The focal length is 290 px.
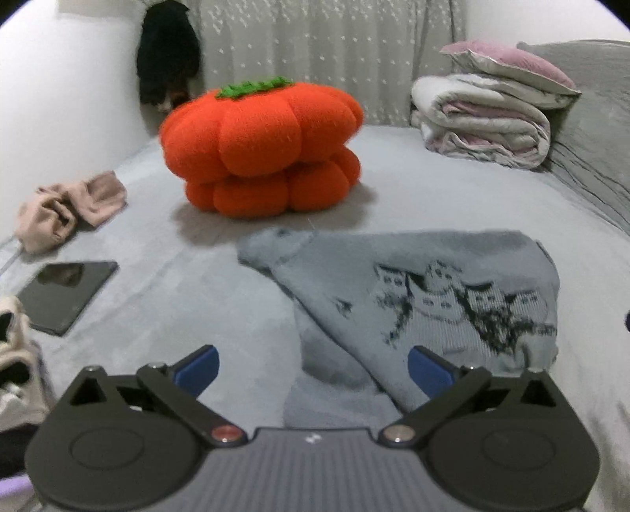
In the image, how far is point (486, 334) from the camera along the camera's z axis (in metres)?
0.270

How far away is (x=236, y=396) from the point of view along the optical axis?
0.239m

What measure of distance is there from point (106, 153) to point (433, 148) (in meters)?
2.162

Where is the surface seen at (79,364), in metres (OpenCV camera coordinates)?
(-0.276, 0.106, 0.251)

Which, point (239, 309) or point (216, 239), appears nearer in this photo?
point (239, 309)

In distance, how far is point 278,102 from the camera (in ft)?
1.246

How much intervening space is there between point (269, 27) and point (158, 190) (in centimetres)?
195.3

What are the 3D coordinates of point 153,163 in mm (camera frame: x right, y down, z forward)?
(-621, -432, 959)

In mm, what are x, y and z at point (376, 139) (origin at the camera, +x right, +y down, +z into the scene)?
(246, -521, 1028)

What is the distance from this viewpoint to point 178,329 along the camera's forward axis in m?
0.303

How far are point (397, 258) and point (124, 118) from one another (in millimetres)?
2506

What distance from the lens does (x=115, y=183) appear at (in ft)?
1.963

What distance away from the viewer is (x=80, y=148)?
1362 millimetres

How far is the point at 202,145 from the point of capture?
36.8cm

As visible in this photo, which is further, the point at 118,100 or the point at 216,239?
the point at 118,100

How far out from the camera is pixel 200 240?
18.05 inches

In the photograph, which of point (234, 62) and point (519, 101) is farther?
point (234, 62)

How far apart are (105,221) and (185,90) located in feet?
6.722

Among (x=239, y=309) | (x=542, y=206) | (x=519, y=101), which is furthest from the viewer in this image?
(x=519, y=101)

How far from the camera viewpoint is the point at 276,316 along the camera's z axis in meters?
0.319

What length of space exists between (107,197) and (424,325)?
0.750 m

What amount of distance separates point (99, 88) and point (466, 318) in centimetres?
245.5

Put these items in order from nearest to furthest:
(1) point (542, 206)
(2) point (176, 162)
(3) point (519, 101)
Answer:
(2) point (176, 162), (1) point (542, 206), (3) point (519, 101)
